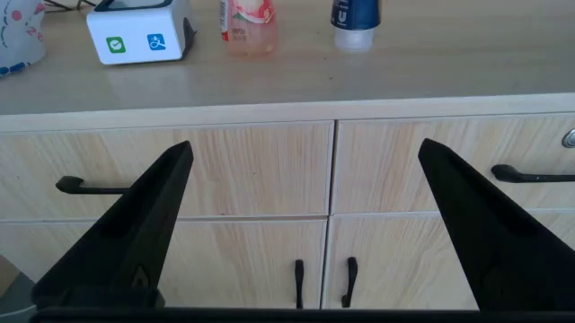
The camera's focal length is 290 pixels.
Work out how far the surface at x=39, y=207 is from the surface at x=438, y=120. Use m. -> about 0.436m
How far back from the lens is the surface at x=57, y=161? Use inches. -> about 11.4in
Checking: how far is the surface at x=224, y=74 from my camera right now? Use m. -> about 0.305m
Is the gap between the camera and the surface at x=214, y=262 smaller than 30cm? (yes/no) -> no
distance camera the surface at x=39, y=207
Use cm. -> about 33.9cm
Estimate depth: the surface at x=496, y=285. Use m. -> about 0.077m
